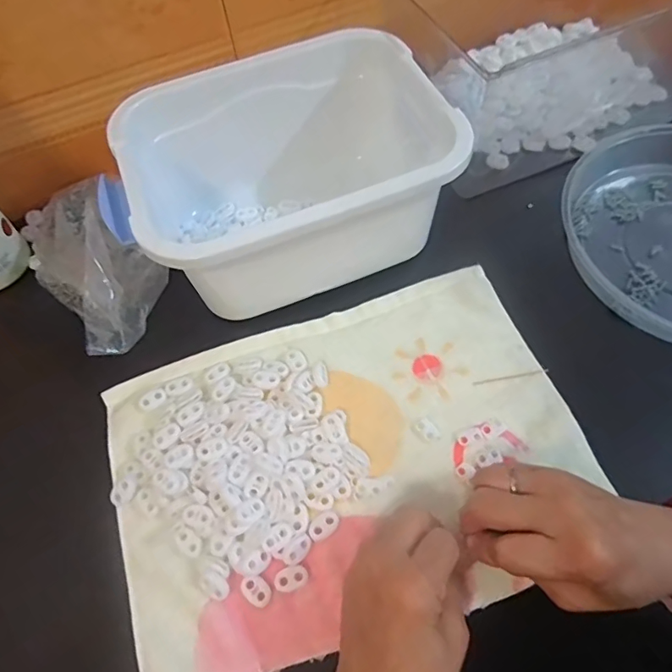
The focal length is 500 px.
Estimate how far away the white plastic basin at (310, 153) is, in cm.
42.1
